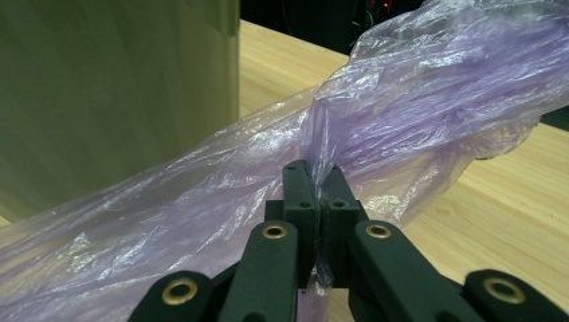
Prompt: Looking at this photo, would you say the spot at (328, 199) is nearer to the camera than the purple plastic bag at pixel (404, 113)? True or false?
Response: true

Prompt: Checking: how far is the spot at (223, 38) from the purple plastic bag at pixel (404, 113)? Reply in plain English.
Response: A straight line from the spot at (223, 38) to the purple plastic bag at pixel (404, 113) would be 0.101m long.

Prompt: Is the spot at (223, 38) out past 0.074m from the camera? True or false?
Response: true

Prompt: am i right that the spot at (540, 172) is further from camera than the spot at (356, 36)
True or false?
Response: false

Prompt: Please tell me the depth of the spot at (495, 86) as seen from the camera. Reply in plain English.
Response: The camera sees the spot at (495, 86) at a depth of 0.123m.

